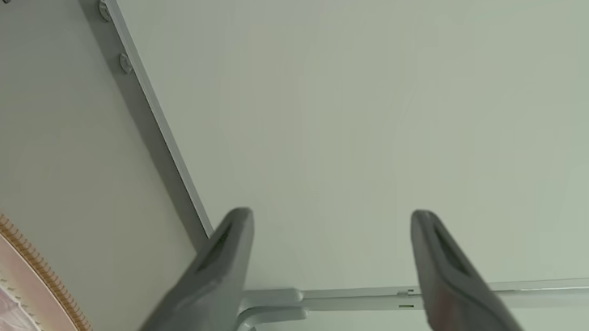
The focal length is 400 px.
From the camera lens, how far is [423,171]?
2.370 feet

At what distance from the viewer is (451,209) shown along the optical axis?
0.751 meters

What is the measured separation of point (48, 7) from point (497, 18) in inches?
26.66

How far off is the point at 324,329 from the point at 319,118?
1.938 ft

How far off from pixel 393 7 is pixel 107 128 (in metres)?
0.524

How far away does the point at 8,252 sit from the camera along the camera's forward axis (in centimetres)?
38.6

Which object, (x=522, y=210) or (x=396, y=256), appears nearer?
(x=522, y=210)

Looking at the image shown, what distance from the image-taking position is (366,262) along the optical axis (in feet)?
2.813

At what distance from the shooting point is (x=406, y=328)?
94.6cm

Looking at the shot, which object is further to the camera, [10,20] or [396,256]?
[396,256]

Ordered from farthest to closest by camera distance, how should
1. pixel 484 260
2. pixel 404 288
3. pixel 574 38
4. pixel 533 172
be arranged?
pixel 404 288 > pixel 484 260 > pixel 533 172 > pixel 574 38

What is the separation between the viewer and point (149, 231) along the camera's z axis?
2.608 ft

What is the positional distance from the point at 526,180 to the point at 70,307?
0.728 meters

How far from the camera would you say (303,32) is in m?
0.639

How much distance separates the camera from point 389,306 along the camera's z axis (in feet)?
3.005

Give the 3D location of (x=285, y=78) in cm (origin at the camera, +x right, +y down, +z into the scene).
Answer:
(-1.3, -14.6, 68.2)

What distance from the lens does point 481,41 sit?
0.593 meters

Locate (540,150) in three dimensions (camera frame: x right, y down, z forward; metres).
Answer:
(0.428, -0.028, 0.656)

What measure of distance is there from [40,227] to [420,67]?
617 millimetres

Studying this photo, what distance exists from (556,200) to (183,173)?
724 millimetres

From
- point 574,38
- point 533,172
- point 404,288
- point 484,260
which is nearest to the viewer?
point 574,38

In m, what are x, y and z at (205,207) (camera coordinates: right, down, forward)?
(-0.186, 0.090, 0.852)
